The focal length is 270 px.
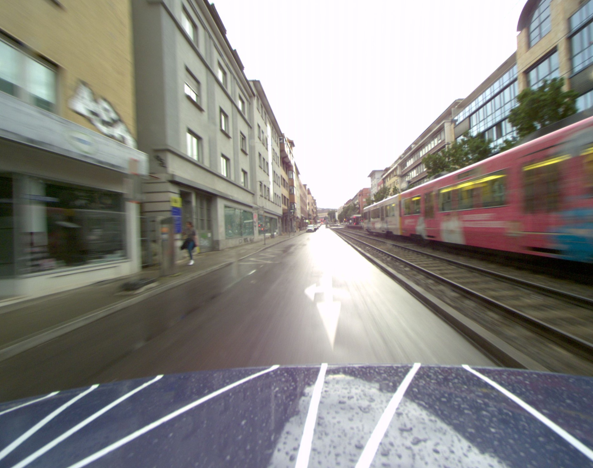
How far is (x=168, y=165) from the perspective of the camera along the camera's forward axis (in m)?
11.7

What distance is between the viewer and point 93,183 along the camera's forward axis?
8047 mm

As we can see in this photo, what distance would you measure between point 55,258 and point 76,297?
224cm

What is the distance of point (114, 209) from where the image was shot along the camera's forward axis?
9.10 meters

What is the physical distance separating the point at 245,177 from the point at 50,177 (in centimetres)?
1713

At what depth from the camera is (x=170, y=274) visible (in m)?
8.50

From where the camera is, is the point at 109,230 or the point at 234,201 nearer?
the point at 109,230

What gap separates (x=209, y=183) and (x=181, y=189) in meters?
3.19

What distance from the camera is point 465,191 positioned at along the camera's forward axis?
963cm

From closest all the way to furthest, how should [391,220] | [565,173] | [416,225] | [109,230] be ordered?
[565,173]
[109,230]
[416,225]
[391,220]

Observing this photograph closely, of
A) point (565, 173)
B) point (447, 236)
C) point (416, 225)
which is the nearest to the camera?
point (565, 173)

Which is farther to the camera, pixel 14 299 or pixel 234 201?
pixel 234 201

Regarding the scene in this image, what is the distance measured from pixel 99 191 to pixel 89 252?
1.87 m

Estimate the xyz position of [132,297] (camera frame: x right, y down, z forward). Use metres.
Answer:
(-3.52, 1.37, 6.47)

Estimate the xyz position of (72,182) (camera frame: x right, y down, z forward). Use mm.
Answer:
(-5480, -1289, 7421)

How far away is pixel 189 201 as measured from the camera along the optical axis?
532 inches

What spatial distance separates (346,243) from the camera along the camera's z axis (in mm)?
20826

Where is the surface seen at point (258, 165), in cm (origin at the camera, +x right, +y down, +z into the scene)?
(-332, -640, 2588)

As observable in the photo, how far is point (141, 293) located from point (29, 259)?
7.58 ft

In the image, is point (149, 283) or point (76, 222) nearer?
point (149, 283)

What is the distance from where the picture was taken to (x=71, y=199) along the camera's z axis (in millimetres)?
7633

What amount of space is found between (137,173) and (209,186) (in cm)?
920

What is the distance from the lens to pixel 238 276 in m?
9.59
